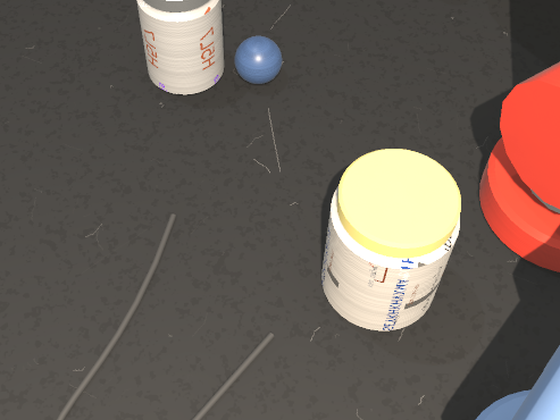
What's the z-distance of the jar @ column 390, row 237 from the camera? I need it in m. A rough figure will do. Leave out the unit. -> 0.45
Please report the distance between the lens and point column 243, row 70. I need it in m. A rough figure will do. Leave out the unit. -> 0.64
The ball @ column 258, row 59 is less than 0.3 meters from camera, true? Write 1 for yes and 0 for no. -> 0
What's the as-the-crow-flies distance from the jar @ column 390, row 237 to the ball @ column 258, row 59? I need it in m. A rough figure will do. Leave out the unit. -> 0.24
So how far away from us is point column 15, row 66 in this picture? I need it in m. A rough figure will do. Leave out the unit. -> 0.67
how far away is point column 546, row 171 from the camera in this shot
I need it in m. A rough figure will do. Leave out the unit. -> 0.51
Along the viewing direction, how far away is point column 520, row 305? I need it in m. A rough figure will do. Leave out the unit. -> 0.55
